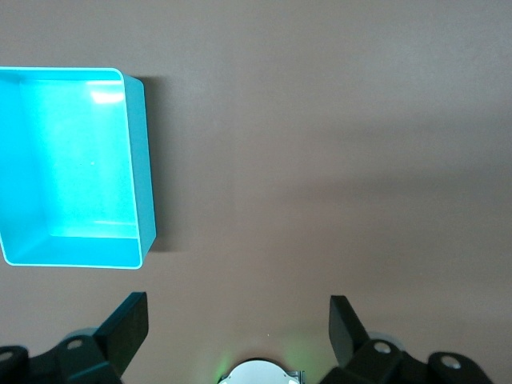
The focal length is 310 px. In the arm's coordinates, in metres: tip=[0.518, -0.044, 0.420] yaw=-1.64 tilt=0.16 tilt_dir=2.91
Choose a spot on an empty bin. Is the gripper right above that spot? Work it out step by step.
Empty bin: pixel (139, 160)
Going straight down, the gripper lands at: (259, 171)
Error right in the image ≈ -0.202 m
Error up in the image ≈ 0.032 m
Image right, in the arm's axes = (cos(yaw), sin(yaw)) = (cos(-1.64), sin(-1.64)) = (-0.069, -0.998)
Image up, in the arm's axes = (-sin(yaw), cos(yaw)) = (0.998, -0.069)
Move = error right · image right + error up · image up = -0.202 · (-0.069, -0.998) + 0.032 · (0.998, -0.069) = (0.046, 0.199) m
Goal = tip + move = (0.518, -0.044) + (0.046, 0.199) = (0.564, 0.155) m
Distance to move = √(0.046² + 0.199²) = 0.204 m
Lined up (within 0.02 m)? 0.204 ≥ 0.02, so no
